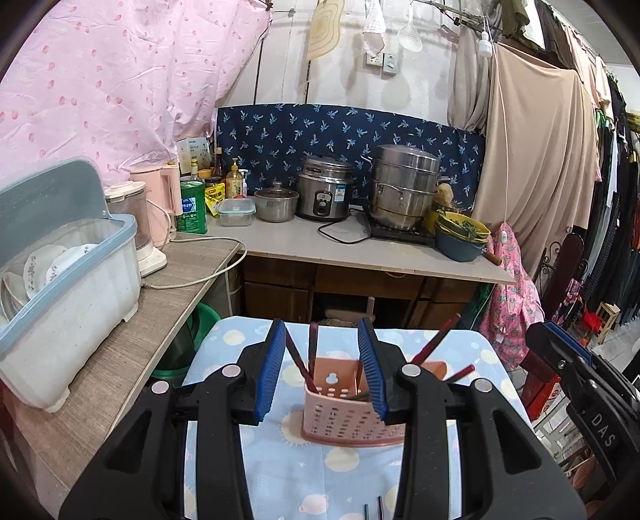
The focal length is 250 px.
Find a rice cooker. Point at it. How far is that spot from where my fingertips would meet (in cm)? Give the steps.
Where the fingertips would meet: at (320, 323), depth: about 13.1 cm
Rice cooker: at (325, 179), depth: about 95.1 cm
Ahead = object depth - fingertip depth = 95.1 - 13.1 = 82.0 cm
Right of the fingertips: about 1.9 cm
Down from the fingertips: about -35.4 cm
Total distance = sqrt(ahead^2 + right^2 + down^2) = sqrt(82.0^2 + 1.9^2 + (-35.4)^2) = 89.3 cm
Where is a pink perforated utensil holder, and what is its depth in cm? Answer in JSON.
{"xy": [336, 421], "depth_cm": 26.2}
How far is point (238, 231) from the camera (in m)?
0.870
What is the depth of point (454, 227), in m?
0.815
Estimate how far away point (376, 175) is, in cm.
91.4
